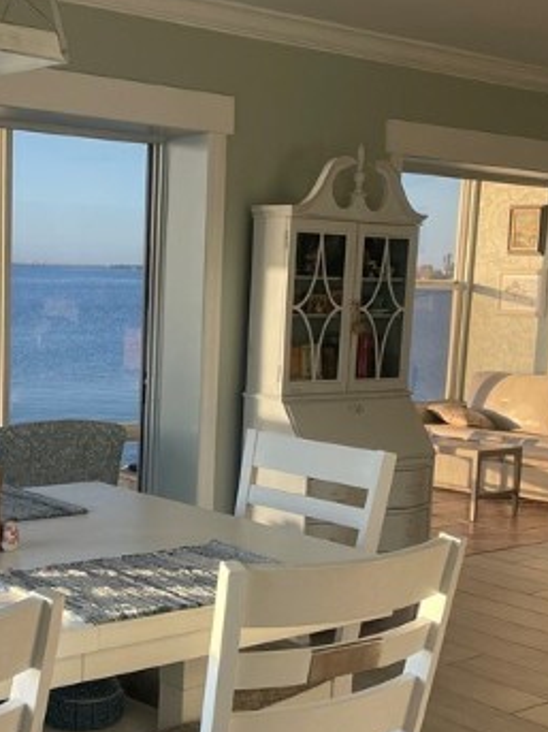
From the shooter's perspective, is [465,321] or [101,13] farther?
[465,321]

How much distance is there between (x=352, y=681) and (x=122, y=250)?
88.3 inches

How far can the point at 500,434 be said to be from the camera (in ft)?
26.4

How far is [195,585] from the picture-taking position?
2041mm

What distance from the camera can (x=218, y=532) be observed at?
8.29 feet

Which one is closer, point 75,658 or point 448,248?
point 75,658

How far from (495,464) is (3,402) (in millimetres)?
4057

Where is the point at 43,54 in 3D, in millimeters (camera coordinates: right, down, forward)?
(-411, -550, 2179)

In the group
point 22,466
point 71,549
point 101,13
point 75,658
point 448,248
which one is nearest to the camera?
point 75,658

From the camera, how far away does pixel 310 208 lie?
16.2 feet

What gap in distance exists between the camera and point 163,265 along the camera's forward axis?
511 centimetres

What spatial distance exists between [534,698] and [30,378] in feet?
8.19

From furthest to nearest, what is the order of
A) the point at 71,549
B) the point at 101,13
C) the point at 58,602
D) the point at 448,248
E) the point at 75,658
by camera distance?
the point at 448,248 > the point at 101,13 > the point at 71,549 > the point at 75,658 > the point at 58,602

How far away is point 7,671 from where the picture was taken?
133cm

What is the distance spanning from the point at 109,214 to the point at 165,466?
109cm

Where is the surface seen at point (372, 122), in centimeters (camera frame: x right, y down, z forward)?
(42, -106, 553)

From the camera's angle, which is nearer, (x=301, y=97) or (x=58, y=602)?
(x=58, y=602)

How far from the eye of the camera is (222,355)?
503cm

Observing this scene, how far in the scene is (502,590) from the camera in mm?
5537

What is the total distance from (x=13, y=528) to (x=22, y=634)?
3.21ft

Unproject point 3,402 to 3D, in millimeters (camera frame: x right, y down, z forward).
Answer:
(-1169, 155, 5137)

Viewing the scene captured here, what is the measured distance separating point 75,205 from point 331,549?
2960 mm

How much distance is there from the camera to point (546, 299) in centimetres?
931
